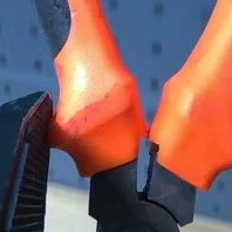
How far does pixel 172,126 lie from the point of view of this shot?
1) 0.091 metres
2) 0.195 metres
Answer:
1
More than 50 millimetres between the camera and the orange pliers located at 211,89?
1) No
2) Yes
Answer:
2
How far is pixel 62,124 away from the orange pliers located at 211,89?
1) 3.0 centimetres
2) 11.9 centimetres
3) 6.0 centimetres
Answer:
1
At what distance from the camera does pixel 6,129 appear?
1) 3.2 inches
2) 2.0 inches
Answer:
1
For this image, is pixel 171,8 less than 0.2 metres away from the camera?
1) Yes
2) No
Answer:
2
